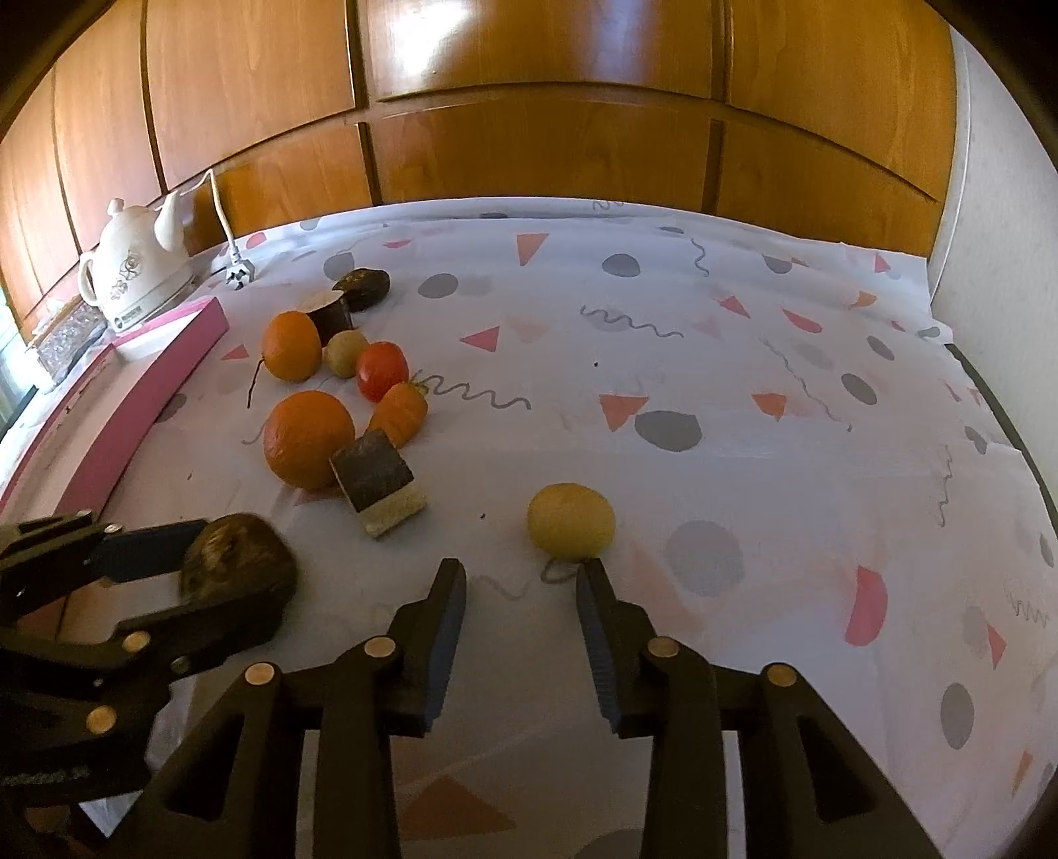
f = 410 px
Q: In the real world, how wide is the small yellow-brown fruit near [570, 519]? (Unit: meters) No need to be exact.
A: 0.03 m.
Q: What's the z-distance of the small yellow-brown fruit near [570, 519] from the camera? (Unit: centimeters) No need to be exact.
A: 12 cm.
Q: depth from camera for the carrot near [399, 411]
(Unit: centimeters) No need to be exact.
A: 16 cm.
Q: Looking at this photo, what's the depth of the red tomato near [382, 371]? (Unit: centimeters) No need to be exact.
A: 18 cm.
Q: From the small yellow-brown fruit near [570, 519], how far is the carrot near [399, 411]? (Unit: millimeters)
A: 87 mm.
